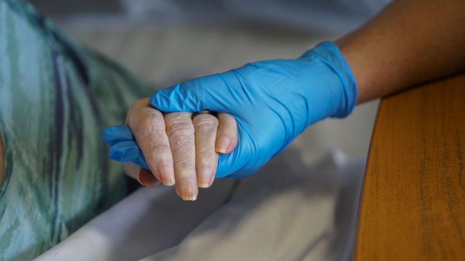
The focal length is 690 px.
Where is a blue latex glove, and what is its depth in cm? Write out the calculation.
Location: (262, 105)
Edges: (111, 147), (353, 79)
Span in pixels = sqrt((353 - 111)**2 + (147 - 79)**2) = 251 px
Physical span ~ 20.7 cm
Distance from the camera = focal length * physical span / span in pixels = 690 * 20.7 / 251 = 56.9 cm
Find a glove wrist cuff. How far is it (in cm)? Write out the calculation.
Location: (342, 73)
Edges: (323, 42), (353, 109)
Span in pixels = sqrt((353 - 323)**2 + (109 - 42)**2) = 73 px
Physical span ~ 6.6 cm
Distance from the camera = focal length * physical span / span in pixels = 690 * 6.6 / 73 = 62.4 cm
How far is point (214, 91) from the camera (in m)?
0.56
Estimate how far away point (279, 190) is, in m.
0.64
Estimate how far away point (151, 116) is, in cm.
54.5
